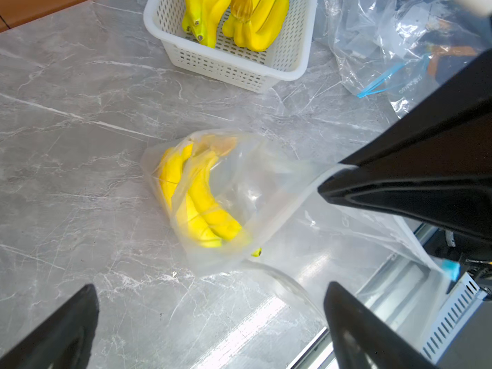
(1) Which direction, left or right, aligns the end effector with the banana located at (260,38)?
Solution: right
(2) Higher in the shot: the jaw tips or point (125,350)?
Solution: the jaw tips
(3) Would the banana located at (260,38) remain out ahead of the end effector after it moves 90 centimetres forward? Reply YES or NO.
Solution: NO
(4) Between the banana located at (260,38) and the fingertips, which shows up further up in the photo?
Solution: the banana located at (260,38)
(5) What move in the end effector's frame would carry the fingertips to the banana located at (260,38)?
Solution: right: 8.9 centimetres; up: 8.7 centimetres; forward: 42.5 centimetres
